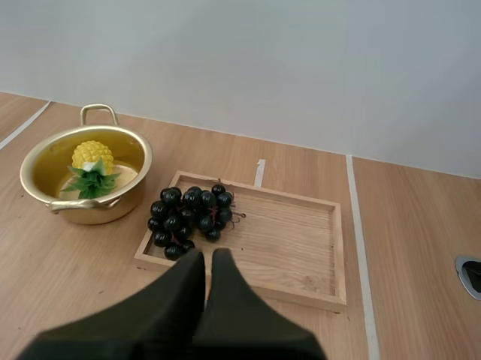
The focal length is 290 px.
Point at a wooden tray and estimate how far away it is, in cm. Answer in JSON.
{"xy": [286, 247], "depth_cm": 40.6}
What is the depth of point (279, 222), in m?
0.433
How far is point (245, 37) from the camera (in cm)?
44.5
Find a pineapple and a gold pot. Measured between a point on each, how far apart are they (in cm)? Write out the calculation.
Pineapple: at (92, 159), depth ≈ 42.0 cm
Gold pot: at (46, 174), depth ≈ 41.5 cm
Gap in the image plane ≈ 6.9 cm
Depth gap = 42.0 - 41.5 = 0.5 cm
Straight-line distance = sqrt(gap in the image plane^2 + depth gap^2) = sqrt(6.9^2 + 0.5^2) = 6.9 cm
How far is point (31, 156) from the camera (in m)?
0.393
